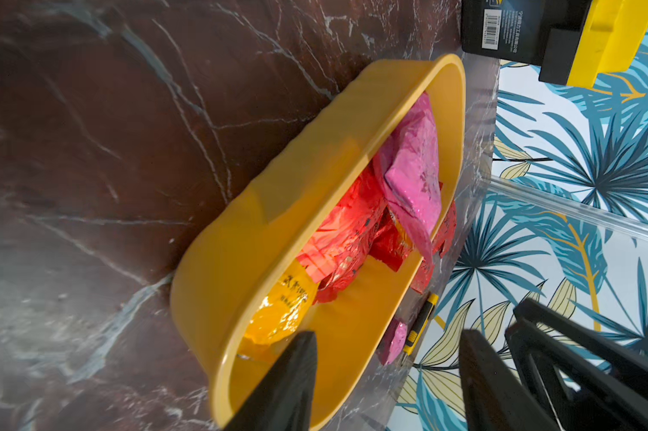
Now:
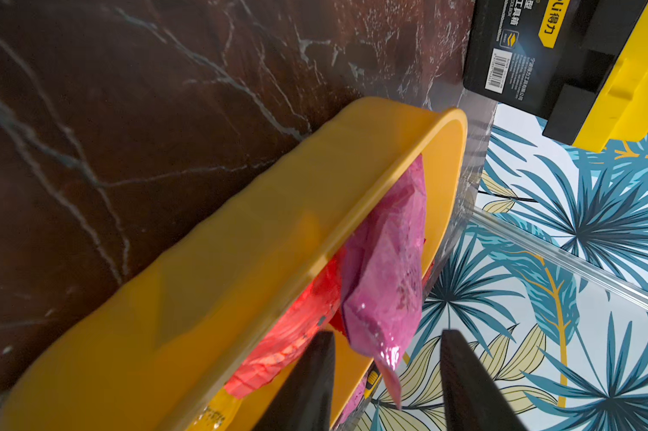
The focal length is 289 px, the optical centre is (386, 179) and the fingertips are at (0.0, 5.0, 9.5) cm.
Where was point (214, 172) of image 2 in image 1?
[277, 122]
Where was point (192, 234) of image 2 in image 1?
[270, 166]
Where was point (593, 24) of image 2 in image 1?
out of view
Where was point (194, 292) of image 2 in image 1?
[282, 193]
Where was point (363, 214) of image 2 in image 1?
[388, 130]
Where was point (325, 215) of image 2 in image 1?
[360, 136]
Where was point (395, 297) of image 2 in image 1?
[418, 182]
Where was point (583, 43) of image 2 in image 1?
out of view
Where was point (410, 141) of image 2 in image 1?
[416, 80]
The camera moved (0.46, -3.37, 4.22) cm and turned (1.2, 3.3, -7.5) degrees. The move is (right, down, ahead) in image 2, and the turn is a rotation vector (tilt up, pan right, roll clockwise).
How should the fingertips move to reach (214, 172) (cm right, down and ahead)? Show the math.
Match in image 1: (277, 122)
Lens distortion: small, but non-square pixels can throw off triangulation
Estimated depth ≈ 12.5 cm
Right of the camera = (x − centre x) × depth ÷ focal length = (214 − 386) × 12.5 ÷ 289 = -7.4 cm
Down from the camera = (y − centre y) × depth ÷ focal length = (172 − 179) × 12.5 ÷ 289 = -0.3 cm
From the fingertips = (right, down, depth) − fingertips = (-7.4, -0.3, 12.5) − (0.0, 5.0, 9.5) = (-7.4, -5.3, 3.0) cm
Between the fingers? no
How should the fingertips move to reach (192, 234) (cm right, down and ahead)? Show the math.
Match in image 1: (270, 166)
Lens distortion: small
Corrected for the turn = (270, 166) rotated by (-1.2, -3.3, 7.5) degrees = (253, 155)
Shift in y = 155 − 234 = -79 px
Pixels from centre = 155 − 179 = -24 px
Depth = (focal length × move down − pixels from centre × move ahead) ÷ shift = (289 × (-3.37) − (-24) × 4.22) ÷ (-79) = (-973.93 − (-101.28)) ÷ (-79) = -872.65 ÷ (-79) = 11.0 cm
Right of the camera = (x − centre x) × depth ÷ focal length = (192 − 386) × 11.0 ÷ 289 = -7.4 cm
Down from the camera = (y − centre y) × depth ÷ focal length = (234 − 179) × 11.0 ÷ 289 = 2.1 cm
From the fingertips = (right, down, depth) − fingertips = (-7.4, 2.1, 11.0) − (0.0, 5.0, 9.5) = (-7.4, -2.9, 1.5) cm
Between the fingers? no
